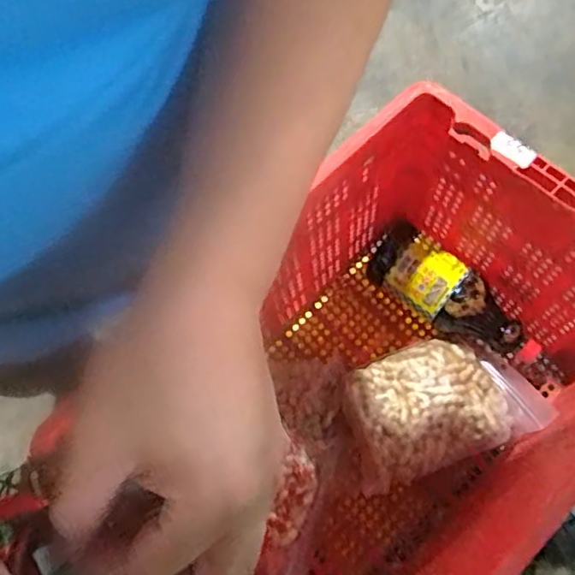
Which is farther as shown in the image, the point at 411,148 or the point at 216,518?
the point at 411,148

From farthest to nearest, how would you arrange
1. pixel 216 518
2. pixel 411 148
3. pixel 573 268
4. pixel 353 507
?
pixel 353 507
pixel 411 148
pixel 573 268
pixel 216 518

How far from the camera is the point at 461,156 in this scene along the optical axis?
65.8 cm

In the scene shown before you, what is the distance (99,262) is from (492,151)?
0.44 m

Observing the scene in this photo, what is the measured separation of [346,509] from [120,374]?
658 mm

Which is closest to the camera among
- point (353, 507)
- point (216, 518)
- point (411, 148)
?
point (216, 518)

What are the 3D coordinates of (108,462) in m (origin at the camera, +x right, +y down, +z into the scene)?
(-0.072, 0.071, 0.237)

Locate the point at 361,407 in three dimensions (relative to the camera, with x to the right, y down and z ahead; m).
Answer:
(0.096, 0.157, 0.764)

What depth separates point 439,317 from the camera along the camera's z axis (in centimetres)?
80.2

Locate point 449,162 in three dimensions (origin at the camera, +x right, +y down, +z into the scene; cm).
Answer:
(18.9, -14.6, 68.5)

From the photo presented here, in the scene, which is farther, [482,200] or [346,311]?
[346,311]

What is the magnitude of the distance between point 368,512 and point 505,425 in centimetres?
22.1

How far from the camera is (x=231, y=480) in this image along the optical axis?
0.23 meters

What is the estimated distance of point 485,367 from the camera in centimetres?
82.6

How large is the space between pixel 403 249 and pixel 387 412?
0.725ft

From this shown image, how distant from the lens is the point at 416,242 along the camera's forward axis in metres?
0.80

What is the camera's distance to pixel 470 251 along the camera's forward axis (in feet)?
2.63

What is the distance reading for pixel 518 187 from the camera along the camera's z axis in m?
0.62

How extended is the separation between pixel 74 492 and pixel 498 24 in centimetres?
164.8

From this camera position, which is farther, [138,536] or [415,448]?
[415,448]

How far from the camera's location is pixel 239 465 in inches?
9.23

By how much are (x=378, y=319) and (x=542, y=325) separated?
0.22 m

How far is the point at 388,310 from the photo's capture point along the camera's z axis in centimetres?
88.0
